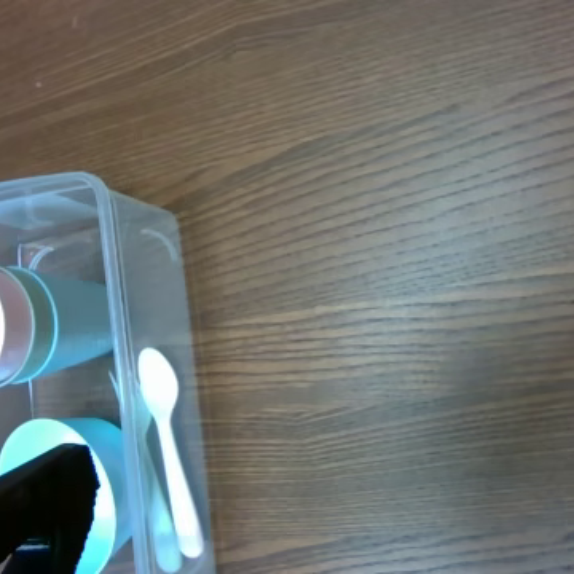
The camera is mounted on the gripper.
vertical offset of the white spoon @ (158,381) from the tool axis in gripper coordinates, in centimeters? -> down 15.1cm
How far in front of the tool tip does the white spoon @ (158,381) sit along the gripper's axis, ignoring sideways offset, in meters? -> 0.242m
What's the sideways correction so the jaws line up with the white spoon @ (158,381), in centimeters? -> left 13.0cm
